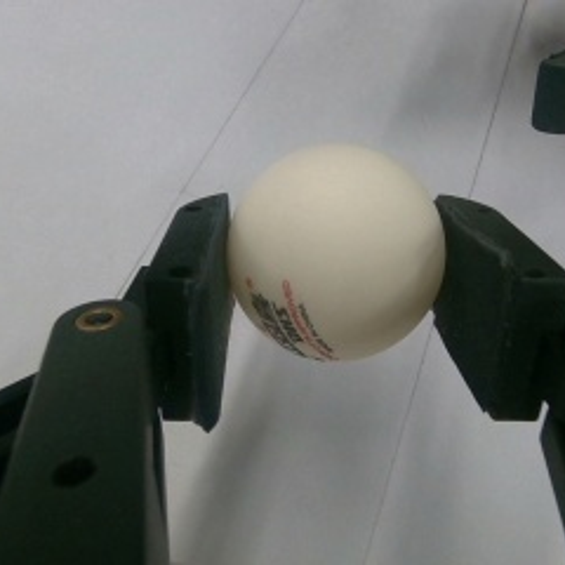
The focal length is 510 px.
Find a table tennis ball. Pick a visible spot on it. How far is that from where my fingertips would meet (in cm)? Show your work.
Where the fingertips would meet: at (321, 260), depth ≈ 10.8 cm
Table tennis ball: at (335, 248), depth ≈ 7.2 cm
Forward = object depth − fingertip depth = 7.2 − 10.8 = -3.6 cm
Right of the fingertips ≈ 0.1 cm
Down from the fingertips ≈ 0.0 cm
Total distance = √(forward² + right² + down²) = √((-3.6)² + 0.1² + 0.0²) = 3.6 cm
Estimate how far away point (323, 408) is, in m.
0.15
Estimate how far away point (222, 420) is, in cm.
14.0
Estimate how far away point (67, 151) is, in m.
0.17
